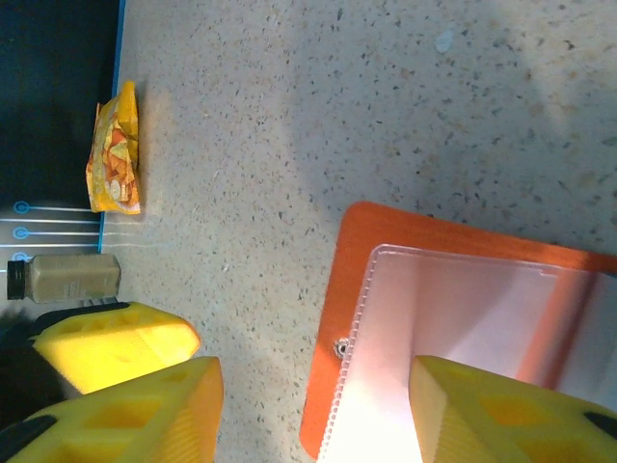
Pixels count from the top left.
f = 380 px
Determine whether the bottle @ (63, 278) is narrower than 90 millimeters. yes
